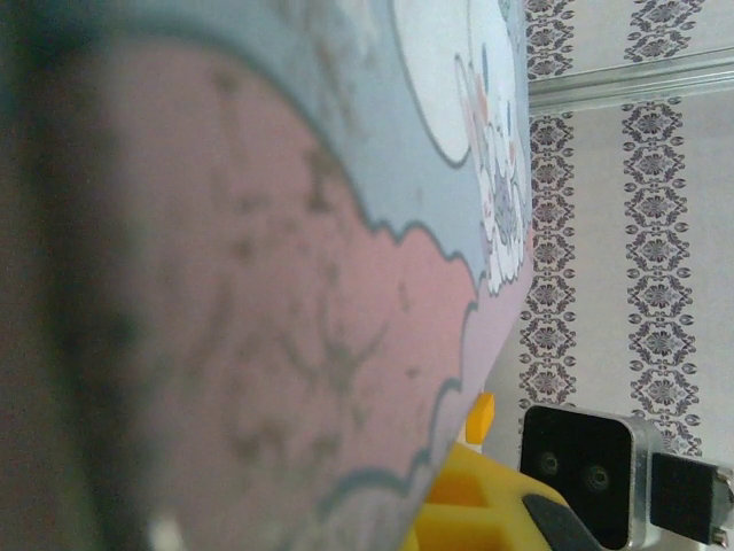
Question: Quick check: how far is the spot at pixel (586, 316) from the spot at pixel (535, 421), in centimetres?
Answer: 48.2 centimetres.

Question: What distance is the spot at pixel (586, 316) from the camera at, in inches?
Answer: 23.5 inches.

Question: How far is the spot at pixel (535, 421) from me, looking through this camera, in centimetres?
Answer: 17.4 centimetres.

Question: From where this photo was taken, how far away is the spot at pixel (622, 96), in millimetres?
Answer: 631 millimetres.

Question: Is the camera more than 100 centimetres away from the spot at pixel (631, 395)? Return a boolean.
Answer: False

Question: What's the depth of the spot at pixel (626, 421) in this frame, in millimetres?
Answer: 149 millimetres.

